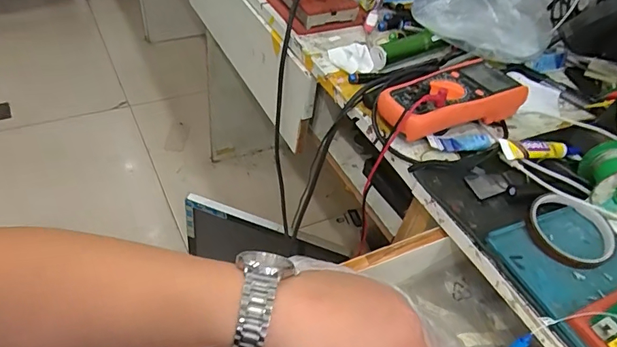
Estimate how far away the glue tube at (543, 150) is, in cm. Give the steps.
Edge pixels: (500, 148), (579, 152)
Actual span: about 9.3 cm
Span in the image = sqrt((579 - 500)^2 + (152 - 148)^2) = 79 px
Focal length: about 440 px
Distance from the camera = focal length * actual span / span in the image = 440 * 9.3 / 79 = 51.8 cm
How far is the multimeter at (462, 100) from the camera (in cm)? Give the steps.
Edge pixels: (382, 119), (526, 87)
Actual span: about 19.0 cm
Span in the image = sqrt((526 - 382)^2 + (119 - 87)^2) = 148 px
Distance from the camera = focal length * actual span / span in the image = 440 * 19.0 / 148 = 56.5 cm
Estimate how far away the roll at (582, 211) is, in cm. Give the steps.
Edge pixels: (530, 205), (613, 255)
Actual span: about 9.8 cm
Span in the image = sqrt((613 - 530)^2 + (255 - 205)^2) = 97 px
Distance from the camera = focal length * actual span / span in the image = 440 * 9.8 / 97 = 44.5 cm
